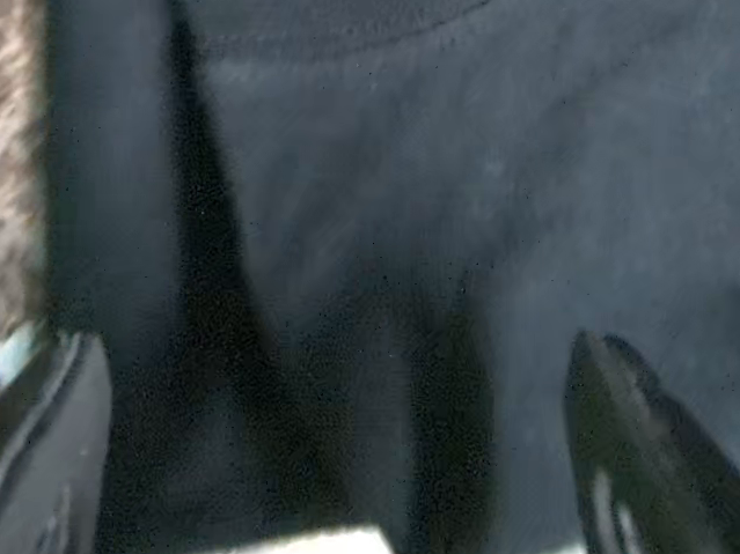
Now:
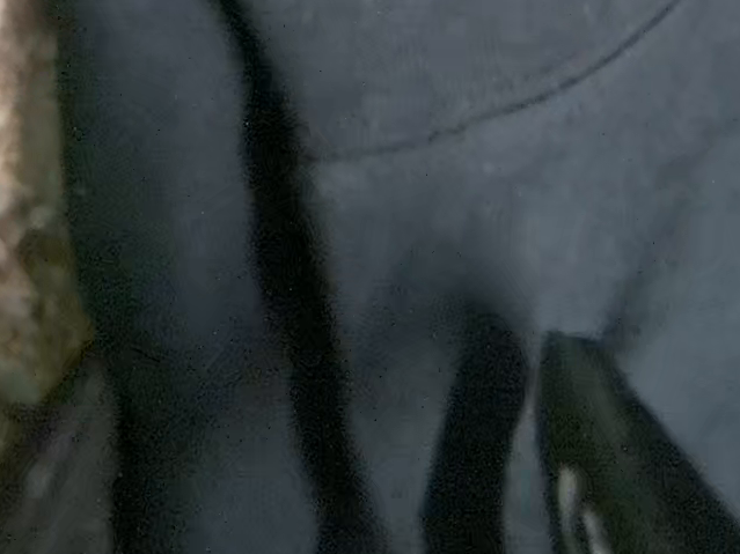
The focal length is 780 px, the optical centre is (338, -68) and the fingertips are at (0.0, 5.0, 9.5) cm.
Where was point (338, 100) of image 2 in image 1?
[228, 20]
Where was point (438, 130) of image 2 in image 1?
[321, 52]
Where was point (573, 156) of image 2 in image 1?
[449, 81]
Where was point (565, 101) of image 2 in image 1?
[438, 37]
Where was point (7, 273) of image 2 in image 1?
[29, 171]
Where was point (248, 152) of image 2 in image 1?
[176, 69]
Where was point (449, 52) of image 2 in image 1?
out of view
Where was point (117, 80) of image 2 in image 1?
[75, 22]
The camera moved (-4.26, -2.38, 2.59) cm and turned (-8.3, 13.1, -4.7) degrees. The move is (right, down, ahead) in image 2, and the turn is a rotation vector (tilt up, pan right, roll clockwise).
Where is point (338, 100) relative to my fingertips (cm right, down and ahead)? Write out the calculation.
Match in image 1: (228, 20)
Lens distortion: small
Corrected for the turn = (228, 20) rotated by (8.3, -13.1, 4.7) degrees = (35, -109)
Disparity in x = 35 - 338 = -303 px
Pixels from centre = 35 - 338 = -303 px
Depth = (focal length * move right - pixels from centre * move ahead) / disparity = (780 * (-4.26) - (-303) * 2.59) / (-303) = (-3322.8 - (-784.77)) / (-303) = -2538.03 / (-303) = 8.4 cm
Right of the camera = (x - centre x) * depth / focal length = (338 - 338) * 8.4 / 780 = 0.0 cm
Down from the camera = (y - centre y) * depth / focal length = (100 - (-68)) * 8.4 / 780 = 1.8 cm
From the fingertips = (right, down, depth) - fingertips = (0.0, 1.8, 8.4) - (0.0, 5.0, 9.5) = (0.0, -3.2, -1.1) cm
If I closed now, would that point be between the fingertips? no
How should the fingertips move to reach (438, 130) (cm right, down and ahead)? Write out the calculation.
Match in image 1: (321, 52)
Lens distortion: small
Corrected for the turn = (321, 52) rotated by (8.3, -13.1, 4.7) degrees = (134, -70)
Disparity in x = 134 - 438 = -304 px
Pixels from centre = 134 - 338 = -204 px
Depth = (focal length * move right - pixels from centre * move ahead) / disparity = (780 * (-4.26) - (-204) * 2.59) / (-304) = (-3322.8 - (-528.36)) / (-304) = -2794.44 / (-304) = 9.2 cm
Right of the camera = (x - centre x) * depth / focal length = (438 - 338) * 9.2 / 780 = 1.2 cm
Down from the camera = (y - centre y) * depth / focal length = (130 - (-68)) * 9.2 / 780 = 2.3 cm
From the fingertips = (right, down, depth) - fingertips = (1.2, 2.3, 9.2) - (0.0, 5.0, 9.5) = (1.2, -2.7, -0.3) cm
If I closed now, would that point be between the fingertips? no
